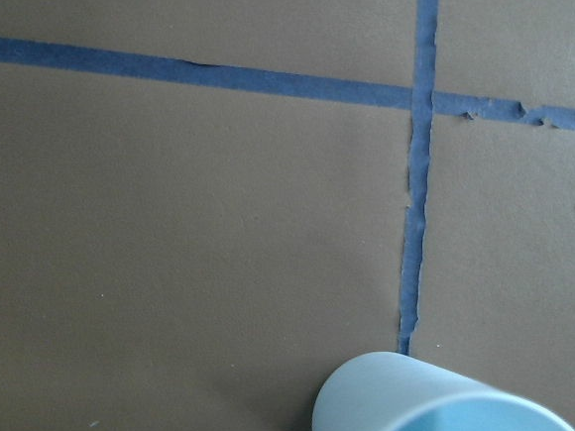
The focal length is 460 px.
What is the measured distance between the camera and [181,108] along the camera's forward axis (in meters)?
0.190

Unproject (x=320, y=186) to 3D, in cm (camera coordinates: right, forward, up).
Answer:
(1.4, 19.6, 1.2)

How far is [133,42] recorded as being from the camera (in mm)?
188

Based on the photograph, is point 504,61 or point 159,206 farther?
point 504,61

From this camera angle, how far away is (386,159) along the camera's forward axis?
20.1 centimetres

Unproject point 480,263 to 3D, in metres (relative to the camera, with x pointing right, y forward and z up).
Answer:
(0.086, 0.205, -0.021)

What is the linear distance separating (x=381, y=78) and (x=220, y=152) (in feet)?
0.252

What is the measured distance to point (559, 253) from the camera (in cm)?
21.0

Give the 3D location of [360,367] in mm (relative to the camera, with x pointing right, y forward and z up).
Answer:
(30, 187, -62)

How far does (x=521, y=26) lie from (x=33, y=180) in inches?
8.75

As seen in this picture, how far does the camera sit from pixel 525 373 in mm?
206

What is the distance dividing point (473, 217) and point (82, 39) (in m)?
0.180

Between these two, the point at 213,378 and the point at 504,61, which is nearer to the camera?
the point at 213,378

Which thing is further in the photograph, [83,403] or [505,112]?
[505,112]

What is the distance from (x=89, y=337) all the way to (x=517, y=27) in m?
0.230

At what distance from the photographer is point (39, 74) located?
0.183m

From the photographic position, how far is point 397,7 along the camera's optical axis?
20.4 centimetres

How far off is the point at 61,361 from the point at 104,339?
0.018 meters

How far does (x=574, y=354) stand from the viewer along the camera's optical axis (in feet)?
0.688

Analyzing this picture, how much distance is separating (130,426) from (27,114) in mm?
130

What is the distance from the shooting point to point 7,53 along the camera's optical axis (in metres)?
0.181
